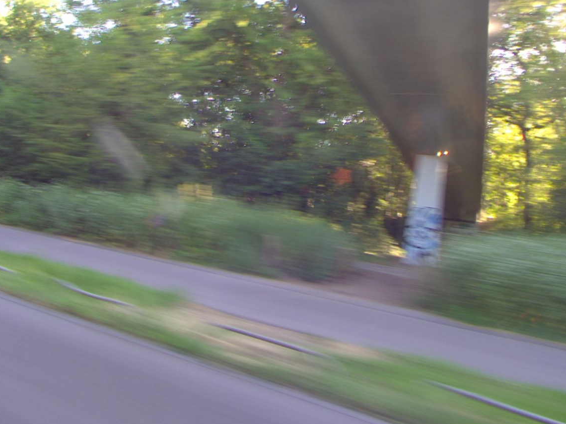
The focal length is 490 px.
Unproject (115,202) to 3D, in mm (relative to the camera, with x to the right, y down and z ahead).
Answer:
(-4226, -243, 11932)

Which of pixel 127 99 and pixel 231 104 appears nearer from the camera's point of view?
pixel 127 99

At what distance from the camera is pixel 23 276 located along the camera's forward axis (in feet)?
23.0

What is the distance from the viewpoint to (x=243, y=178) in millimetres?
22655

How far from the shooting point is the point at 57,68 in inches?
489

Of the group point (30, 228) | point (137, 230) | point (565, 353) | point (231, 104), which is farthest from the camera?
point (231, 104)

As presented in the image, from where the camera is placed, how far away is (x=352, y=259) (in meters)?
14.5

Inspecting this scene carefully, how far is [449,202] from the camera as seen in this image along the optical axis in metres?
37.4

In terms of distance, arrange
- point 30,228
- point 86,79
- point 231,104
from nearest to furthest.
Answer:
point 30,228 < point 86,79 < point 231,104

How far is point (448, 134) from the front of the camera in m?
18.8

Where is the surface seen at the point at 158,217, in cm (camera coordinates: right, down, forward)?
(-288, 13, 1103)

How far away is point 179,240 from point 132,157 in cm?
620

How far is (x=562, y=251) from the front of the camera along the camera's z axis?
352 inches

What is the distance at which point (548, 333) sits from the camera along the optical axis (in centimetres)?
798

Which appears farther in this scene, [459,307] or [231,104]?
[231,104]

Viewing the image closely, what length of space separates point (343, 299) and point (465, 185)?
2346 cm

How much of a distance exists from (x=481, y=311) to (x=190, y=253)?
583 centimetres

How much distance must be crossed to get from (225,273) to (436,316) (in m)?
4.07

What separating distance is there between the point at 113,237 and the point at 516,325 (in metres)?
8.73

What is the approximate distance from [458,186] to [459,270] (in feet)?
73.8

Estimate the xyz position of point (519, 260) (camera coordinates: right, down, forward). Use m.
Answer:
(4.10, 0.82, 9.11)

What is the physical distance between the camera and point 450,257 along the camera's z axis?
31.4 feet
